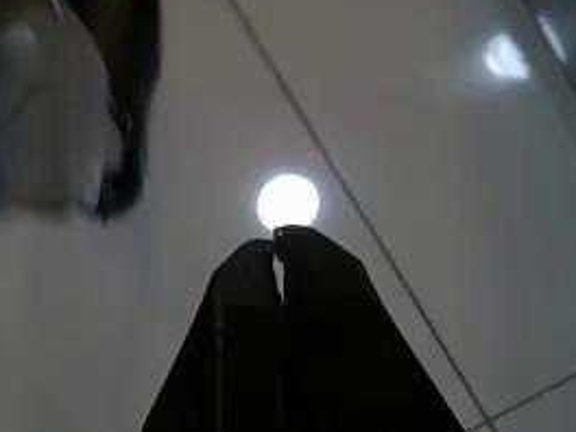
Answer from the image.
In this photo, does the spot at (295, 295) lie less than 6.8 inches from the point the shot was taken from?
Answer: Yes.
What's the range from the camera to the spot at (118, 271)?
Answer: 26.2 inches.
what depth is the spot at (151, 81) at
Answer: 24.1 inches.
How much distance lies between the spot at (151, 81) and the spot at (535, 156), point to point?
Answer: 11.3 inches.
